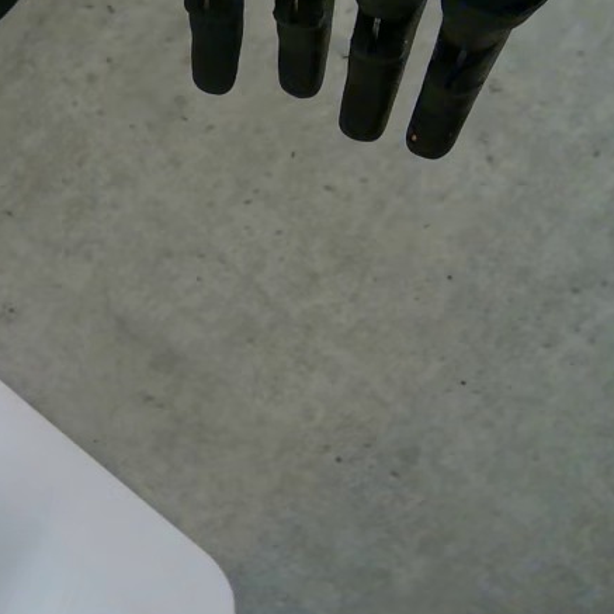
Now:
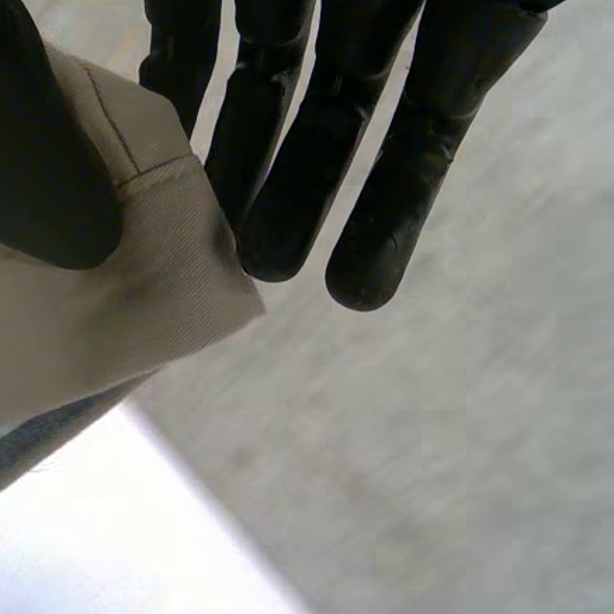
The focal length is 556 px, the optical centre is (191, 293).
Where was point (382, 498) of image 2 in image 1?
[160, 317]
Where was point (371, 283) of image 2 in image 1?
moved
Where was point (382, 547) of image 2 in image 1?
[161, 361]
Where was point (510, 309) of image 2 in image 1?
[267, 132]
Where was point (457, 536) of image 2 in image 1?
[224, 341]
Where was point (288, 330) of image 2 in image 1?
[62, 161]
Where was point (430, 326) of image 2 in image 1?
[198, 151]
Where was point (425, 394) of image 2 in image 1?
[194, 216]
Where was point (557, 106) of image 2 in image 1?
out of view
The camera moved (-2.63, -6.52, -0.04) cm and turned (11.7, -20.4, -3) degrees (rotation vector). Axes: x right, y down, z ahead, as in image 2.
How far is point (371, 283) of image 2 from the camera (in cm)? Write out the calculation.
Same point in image 1: it moved, so can't triangulate
Depth by eye ≈ 11.2 cm
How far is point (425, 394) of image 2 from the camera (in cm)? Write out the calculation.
Same point in image 1: (194, 216)
Lens distortion: small
Corrected for the turn = (194, 216) rotated by (-11.7, 20.4, 3) degrees = (402, 336)
Parallax in y = 336 − 394 = -58 px
Pixels from centre = 336 − 293 = 43 px
Depth = (focal length × move down − pixels from centre × move ahead) ÷ parallax = (556 × (-6.52) − 43 × (-0.04)) ÷ (-58) = (-3625.12 − (-1.72)) ÷ (-58) = -3623.4 ÷ (-58) = 62.5 cm
